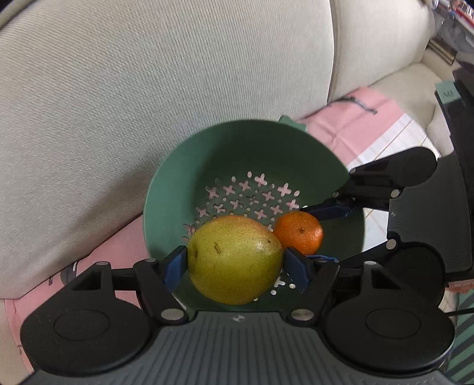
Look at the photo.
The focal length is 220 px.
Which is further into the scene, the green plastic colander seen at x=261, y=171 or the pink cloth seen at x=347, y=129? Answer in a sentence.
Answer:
The pink cloth is farther.
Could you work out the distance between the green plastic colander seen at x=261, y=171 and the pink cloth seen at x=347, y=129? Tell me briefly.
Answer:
approx 17.7 centimetres
